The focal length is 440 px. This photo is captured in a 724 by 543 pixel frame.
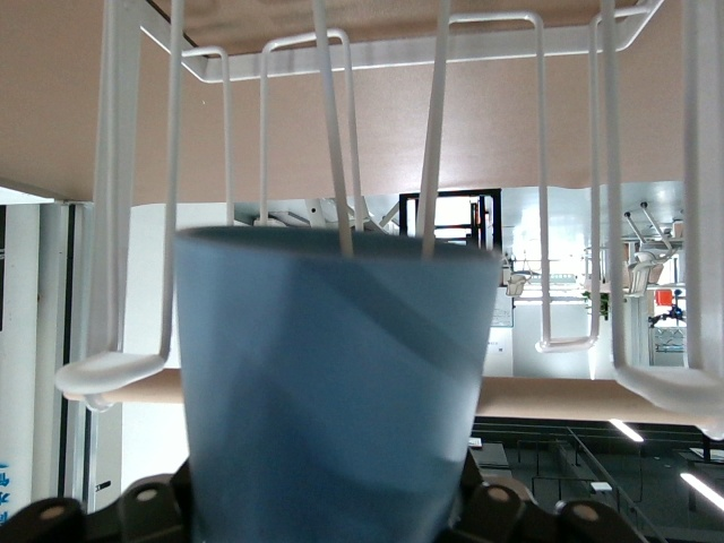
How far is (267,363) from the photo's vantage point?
0.080m

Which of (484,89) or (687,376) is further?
(484,89)

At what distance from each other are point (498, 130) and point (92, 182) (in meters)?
0.452

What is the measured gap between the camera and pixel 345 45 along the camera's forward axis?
0.223 metres

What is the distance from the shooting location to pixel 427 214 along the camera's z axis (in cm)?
11.5

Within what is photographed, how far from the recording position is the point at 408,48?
0.227 m

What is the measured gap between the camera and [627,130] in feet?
1.150

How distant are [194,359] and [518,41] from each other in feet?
0.707

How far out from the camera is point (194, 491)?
0.104m

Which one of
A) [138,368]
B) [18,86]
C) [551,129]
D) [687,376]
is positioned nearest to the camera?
[687,376]

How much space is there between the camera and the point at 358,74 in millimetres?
261

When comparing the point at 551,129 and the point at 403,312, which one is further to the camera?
the point at 551,129

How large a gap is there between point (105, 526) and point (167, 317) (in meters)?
0.074

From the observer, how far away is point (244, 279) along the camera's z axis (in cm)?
7.7

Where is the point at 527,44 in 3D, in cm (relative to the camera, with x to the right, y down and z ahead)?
(8.1, -11.6, 21.7)

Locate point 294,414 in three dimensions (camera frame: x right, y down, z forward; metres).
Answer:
(-0.013, 0.025, 0.081)

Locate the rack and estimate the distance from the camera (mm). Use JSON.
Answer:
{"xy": [497, 46], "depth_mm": 220}

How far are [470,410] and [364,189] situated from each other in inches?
17.95
